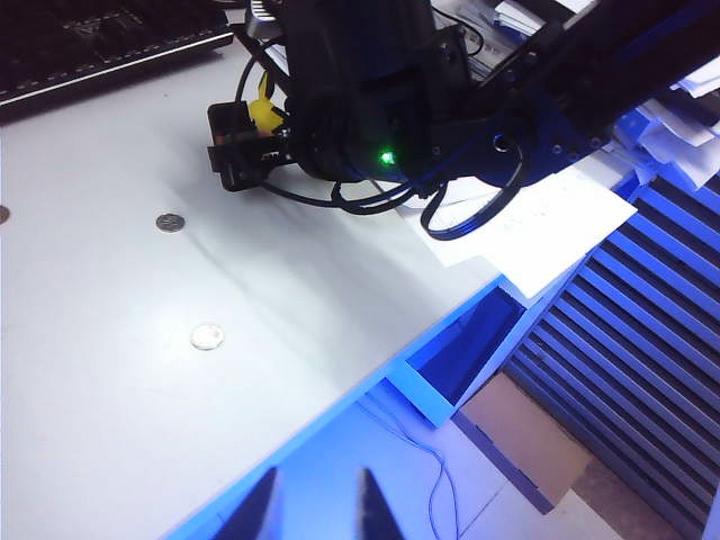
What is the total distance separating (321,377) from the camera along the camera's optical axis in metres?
0.315

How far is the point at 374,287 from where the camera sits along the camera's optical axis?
37.4cm

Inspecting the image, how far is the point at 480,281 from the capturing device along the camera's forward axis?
0.404 metres

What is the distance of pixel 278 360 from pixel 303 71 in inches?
7.46

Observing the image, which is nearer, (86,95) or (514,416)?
(86,95)

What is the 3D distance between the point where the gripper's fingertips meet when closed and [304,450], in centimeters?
103.3

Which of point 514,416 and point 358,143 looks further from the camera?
point 514,416

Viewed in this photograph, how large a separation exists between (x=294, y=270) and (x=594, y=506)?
105.7 cm

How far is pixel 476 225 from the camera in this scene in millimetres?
296

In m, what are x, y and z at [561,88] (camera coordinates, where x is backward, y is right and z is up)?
(-0.228, 0.086, 0.081)

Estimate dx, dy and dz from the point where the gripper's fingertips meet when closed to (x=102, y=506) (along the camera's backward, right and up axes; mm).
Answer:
(-148, -117, -73)

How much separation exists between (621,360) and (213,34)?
3.089 ft

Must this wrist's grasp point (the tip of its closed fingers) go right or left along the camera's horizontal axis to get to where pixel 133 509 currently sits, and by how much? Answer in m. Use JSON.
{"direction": "left", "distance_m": 0.103}

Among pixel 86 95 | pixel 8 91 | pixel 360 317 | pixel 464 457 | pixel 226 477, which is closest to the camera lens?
pixel 226 477

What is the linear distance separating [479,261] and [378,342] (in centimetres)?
12.8

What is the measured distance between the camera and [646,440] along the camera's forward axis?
1072mm

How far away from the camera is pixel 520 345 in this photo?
1.201 m

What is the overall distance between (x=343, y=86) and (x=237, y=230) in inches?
5.90

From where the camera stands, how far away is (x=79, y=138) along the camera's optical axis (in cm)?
40.8

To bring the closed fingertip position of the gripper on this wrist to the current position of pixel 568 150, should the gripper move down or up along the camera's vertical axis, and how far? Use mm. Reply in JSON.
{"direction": "up", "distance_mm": 95}

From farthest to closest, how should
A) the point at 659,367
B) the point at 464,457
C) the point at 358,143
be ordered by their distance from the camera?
the point at 464,457
the point at 659,367
the point at 358,143

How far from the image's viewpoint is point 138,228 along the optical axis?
1.183ft

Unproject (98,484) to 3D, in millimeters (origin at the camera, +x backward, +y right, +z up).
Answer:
(-248, -131, -103)

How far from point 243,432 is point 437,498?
88.7 centimetres

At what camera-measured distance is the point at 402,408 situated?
117.8 cm

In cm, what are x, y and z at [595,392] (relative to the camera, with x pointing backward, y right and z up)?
(-110.8, 48.8, -26.1)

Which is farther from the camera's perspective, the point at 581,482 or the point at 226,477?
the point at 581,482
